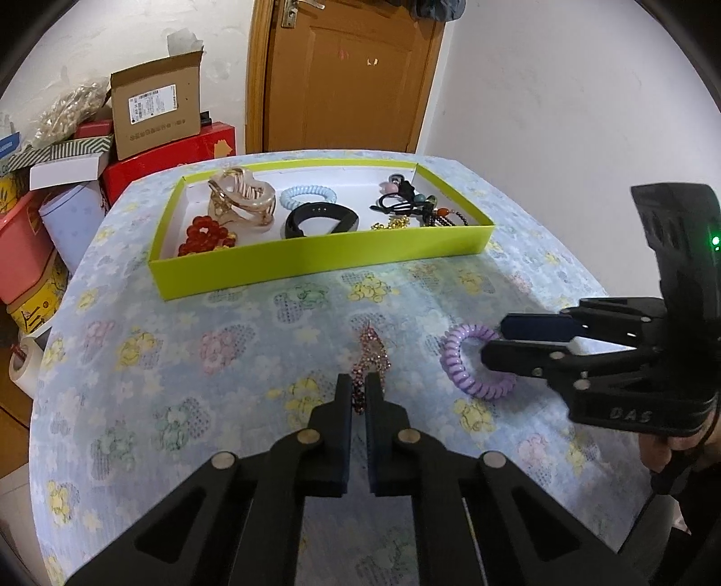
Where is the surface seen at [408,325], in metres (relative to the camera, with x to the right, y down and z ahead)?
(0.032, 0.010, 0.173)

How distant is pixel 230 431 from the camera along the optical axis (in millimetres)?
113

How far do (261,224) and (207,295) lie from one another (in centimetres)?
7.6

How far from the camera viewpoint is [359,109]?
936mm

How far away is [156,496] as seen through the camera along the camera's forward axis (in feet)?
0.263

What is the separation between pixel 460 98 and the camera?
1.021 metres

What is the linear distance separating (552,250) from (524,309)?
0.169 m

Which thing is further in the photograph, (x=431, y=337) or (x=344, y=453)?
(x=431, y=337)

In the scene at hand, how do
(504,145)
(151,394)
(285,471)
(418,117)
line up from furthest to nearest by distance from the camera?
(418,117) > (504,145) > (151,394) > (285,471)

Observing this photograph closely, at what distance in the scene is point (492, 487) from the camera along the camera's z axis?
0.050 meters

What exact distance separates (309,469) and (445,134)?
5.153ft

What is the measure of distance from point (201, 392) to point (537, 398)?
0.199 m

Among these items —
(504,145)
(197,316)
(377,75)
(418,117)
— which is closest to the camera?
(197,316)

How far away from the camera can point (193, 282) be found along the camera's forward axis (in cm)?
15.7

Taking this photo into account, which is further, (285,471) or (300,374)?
(300,374)

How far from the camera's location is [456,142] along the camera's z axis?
117.8 centimetres

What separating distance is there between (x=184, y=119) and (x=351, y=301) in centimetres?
73.4

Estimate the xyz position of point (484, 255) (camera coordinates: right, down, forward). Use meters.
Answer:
(0.124, -0.052, 0.246)

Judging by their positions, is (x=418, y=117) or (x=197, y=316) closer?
(x=197, y=316)

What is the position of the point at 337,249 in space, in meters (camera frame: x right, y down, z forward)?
(-0.013, -0.040, 0.182)

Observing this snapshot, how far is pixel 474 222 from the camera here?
24.8cm

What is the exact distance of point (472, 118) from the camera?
1.036 m

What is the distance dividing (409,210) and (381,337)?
0.153 meters
